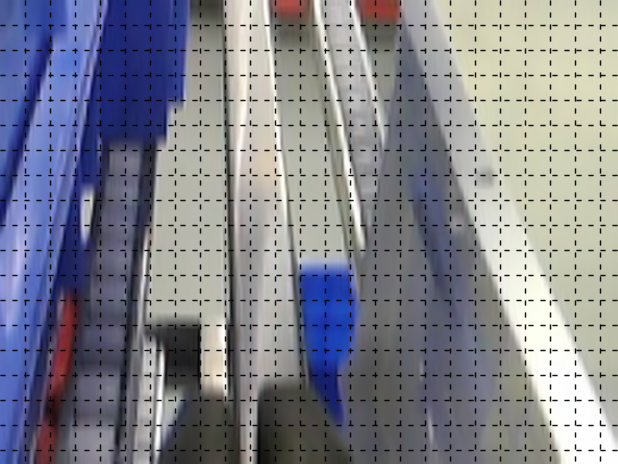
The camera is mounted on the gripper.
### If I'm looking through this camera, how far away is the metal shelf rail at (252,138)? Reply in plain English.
Measured from the camera, the metal shelf rail at (252,138) is 65.1 centimetres away.

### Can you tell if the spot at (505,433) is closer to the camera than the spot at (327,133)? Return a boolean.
True

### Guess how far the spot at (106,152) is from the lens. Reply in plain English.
The camera sees the spot at (106,152) at a depth of 69.7 centimetres.

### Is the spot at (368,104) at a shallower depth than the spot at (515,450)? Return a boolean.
False

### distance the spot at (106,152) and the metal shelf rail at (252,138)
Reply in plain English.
A straight line from the spot at (106,152) to the metal shelf rail at (252,138) would be 11.0 centimetres long.

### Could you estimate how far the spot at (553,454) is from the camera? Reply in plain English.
From the look of it, the spot at (553,454) is 23.8 centimetres from the camera.

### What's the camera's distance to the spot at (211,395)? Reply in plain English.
Measured from the camera, the spot at (211,395) is 11.2 centimetres away.

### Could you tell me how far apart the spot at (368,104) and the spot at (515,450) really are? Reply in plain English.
The spot at (368,104) and the spot at (515,450) sit about 53.7 centimetres from each other.

